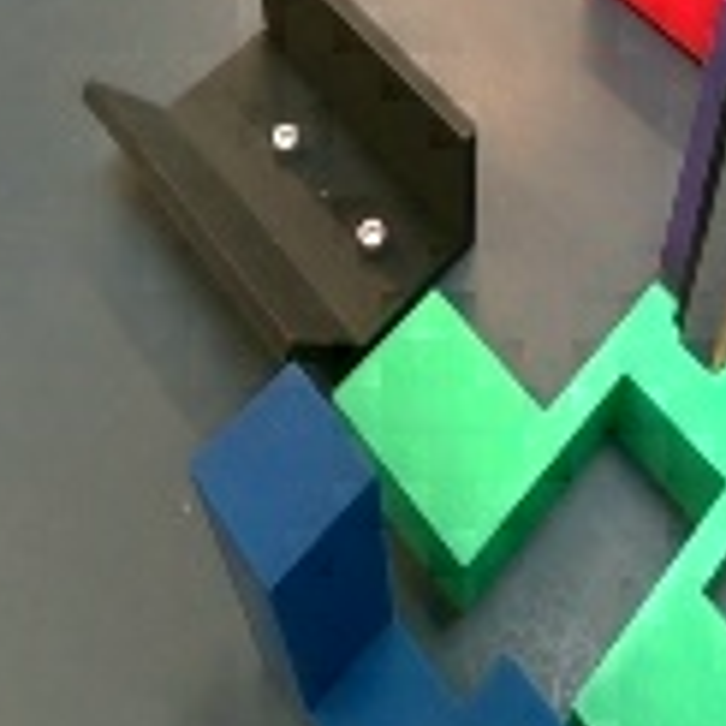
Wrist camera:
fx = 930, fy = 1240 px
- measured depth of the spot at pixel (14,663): 30.1 centimeters
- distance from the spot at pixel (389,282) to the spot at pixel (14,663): 15.3 centimeters
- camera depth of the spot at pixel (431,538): 28.1 centimeters
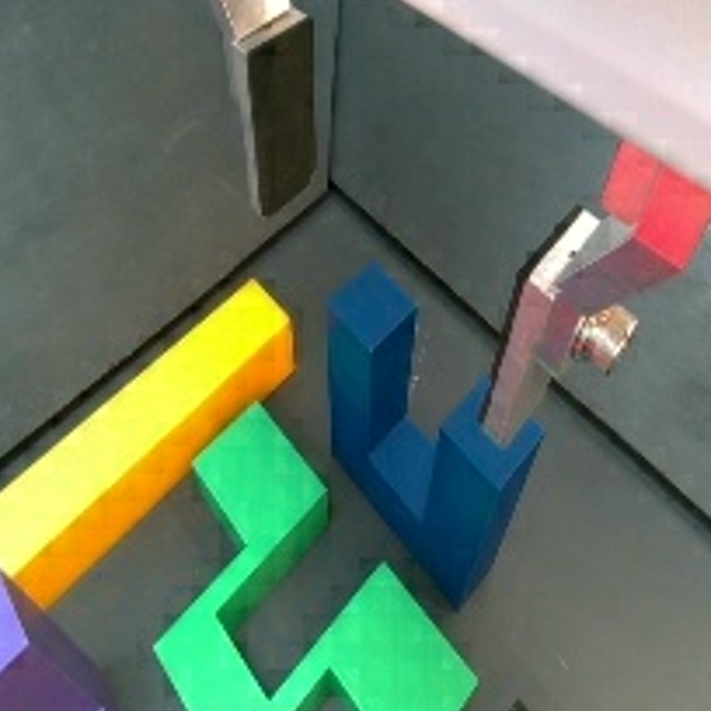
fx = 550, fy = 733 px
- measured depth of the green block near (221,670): 23.8 centimeters
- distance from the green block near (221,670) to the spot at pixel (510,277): 23.8 centimeters
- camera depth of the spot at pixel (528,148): 29.8 centimeters
